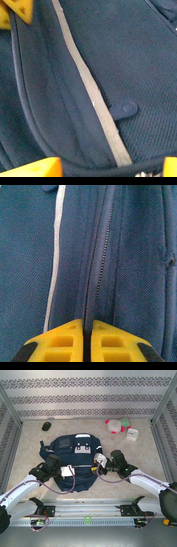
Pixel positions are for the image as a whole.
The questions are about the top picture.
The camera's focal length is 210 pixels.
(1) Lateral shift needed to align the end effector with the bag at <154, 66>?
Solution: 3.5 centimeters to the right
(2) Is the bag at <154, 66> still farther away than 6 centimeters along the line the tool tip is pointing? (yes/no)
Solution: Yes
